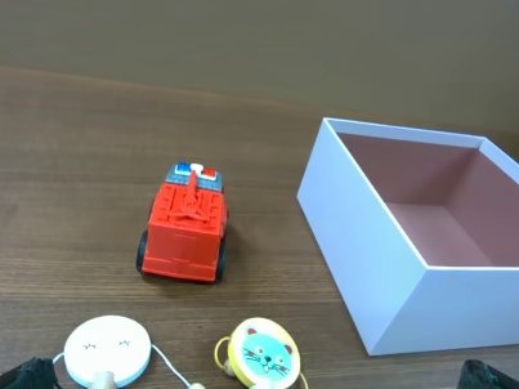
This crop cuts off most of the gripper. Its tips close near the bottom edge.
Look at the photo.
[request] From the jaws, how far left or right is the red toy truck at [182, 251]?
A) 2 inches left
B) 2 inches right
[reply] A)
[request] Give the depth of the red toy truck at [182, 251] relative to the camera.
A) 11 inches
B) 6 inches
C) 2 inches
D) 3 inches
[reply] A)
